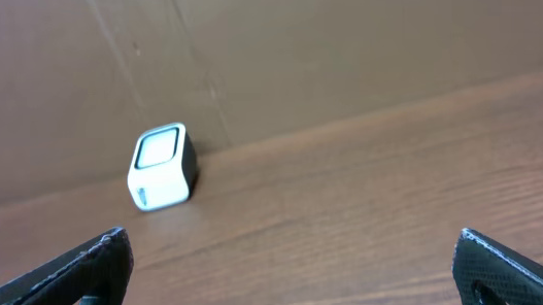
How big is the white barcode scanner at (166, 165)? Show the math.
True size ≈ 11.0 cm
Opposite edges: (128, 176), (195, 157)
Size in pixels = √((195 - 128)² + (176 - 157)²) = 70 px
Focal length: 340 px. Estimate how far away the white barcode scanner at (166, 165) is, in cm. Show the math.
Distance = focal length × true size / size in pixels = 340 × 11.0 / 70 = 53.4 cm
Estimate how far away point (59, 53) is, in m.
0.612
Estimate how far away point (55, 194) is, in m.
0.703
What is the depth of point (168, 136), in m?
0.570
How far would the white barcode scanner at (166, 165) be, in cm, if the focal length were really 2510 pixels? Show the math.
Distance = focal length × true size / size in pixels = 2510 × 11.0 / 70 = 394.4 cm
